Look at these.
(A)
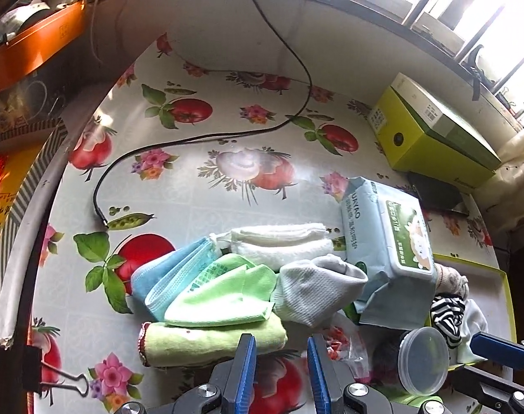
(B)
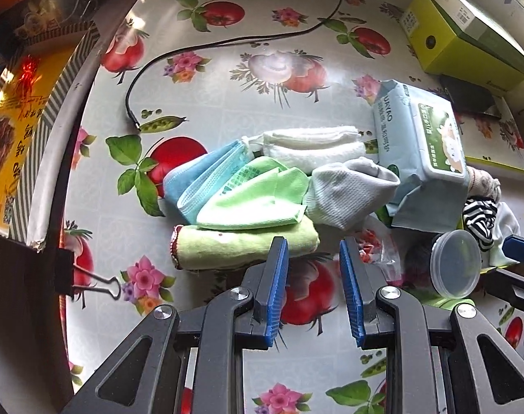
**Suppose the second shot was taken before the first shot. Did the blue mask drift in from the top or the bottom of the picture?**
the top

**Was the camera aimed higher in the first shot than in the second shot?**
yes

